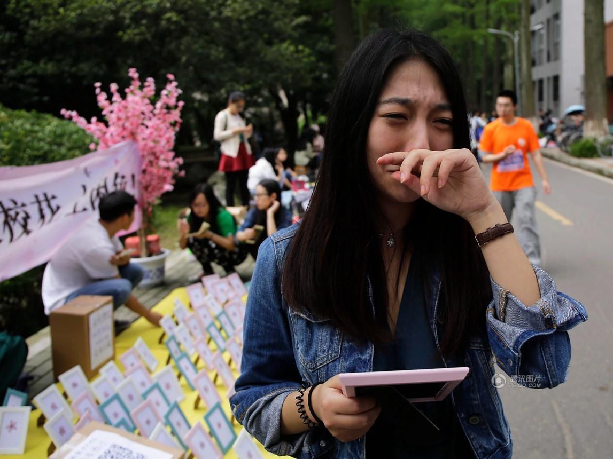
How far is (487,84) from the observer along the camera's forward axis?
58.3m

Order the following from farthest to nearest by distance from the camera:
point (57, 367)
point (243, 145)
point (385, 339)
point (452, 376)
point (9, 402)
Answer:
point (243, 145), point (57, 367), point (9, 402), point (385, 339), point (452, 376)

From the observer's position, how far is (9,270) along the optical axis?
3.73 metres

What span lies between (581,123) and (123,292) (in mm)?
21385

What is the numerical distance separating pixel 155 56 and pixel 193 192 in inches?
318

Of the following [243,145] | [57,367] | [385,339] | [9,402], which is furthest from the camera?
[243,145]

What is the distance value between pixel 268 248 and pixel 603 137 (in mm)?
17961

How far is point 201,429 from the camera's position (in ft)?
9.27

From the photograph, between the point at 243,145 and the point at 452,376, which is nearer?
the point at 452,376

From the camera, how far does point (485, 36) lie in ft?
113

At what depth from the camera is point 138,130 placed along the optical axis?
659cm

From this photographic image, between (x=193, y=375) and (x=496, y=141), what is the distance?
420cm

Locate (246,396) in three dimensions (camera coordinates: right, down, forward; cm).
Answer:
(-14, 39, 142)

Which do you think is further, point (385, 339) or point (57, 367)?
point (57, 367)

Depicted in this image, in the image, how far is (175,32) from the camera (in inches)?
519

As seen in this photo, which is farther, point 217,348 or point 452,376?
point 217,348

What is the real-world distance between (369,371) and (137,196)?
539 cm

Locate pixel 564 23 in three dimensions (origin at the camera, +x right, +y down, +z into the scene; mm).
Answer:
(15252, -12198, 35775)

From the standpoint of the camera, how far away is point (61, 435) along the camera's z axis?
9.87 feet

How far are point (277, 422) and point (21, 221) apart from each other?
3.13 m

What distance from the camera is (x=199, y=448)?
2.77m

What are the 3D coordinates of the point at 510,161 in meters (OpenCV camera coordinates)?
(2.10, -0.70, 6.24)

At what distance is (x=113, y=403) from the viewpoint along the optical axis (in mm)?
3128
